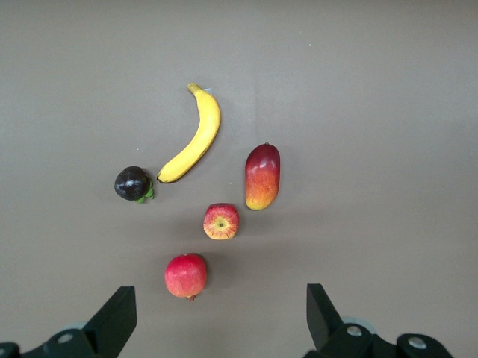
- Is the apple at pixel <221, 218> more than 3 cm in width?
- Yes.
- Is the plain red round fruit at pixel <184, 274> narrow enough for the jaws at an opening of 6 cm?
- No.
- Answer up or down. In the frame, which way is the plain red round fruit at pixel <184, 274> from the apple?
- Down.
